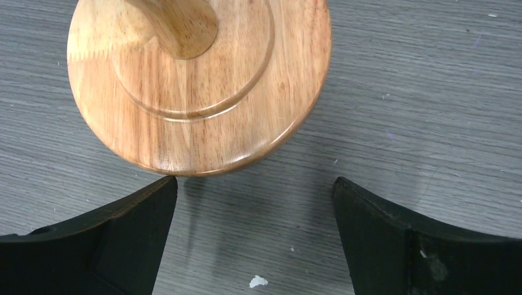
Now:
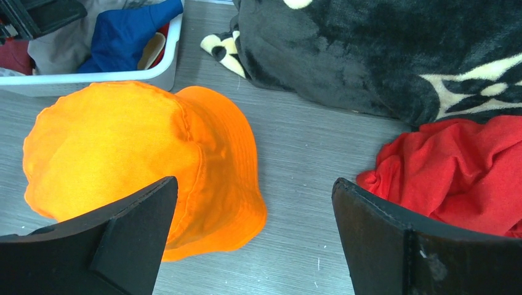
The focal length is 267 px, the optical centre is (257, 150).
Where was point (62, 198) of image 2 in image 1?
out of view
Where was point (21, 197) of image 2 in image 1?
out of view
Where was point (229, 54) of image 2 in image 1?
out of view
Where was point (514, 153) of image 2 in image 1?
out of view
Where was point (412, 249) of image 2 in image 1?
on the gripper
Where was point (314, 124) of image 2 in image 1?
out of view
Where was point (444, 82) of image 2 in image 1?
out of view
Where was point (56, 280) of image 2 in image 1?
on the gripper
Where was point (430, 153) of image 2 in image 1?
out of view
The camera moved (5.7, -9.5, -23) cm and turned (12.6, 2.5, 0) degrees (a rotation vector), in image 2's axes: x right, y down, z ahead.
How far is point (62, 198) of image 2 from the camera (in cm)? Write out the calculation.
Same point in image 1: out of view, so can't triangulate
Estimated depth ≈ 18.7 cm
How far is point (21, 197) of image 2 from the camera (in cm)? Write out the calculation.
Same point in image 1: out of view, so can't triangulate
Estimated depth ≈ 42.5 cm
